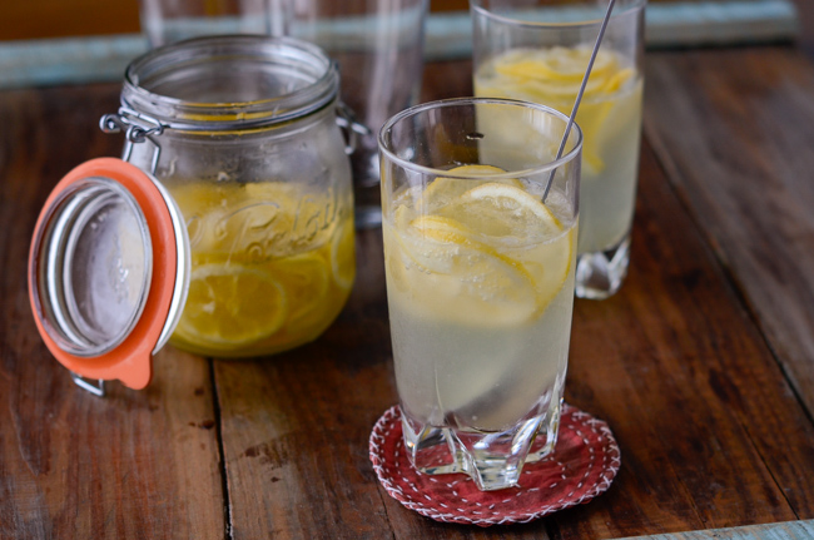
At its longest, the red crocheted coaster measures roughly 0.10 m.
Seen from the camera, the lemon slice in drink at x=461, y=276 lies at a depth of 0.58 m.
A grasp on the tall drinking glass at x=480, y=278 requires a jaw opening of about 0.07 m.
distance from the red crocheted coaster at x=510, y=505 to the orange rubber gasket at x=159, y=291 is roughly 0.17 m
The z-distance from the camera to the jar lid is 0.69 m.
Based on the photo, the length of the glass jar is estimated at 0.15 m.
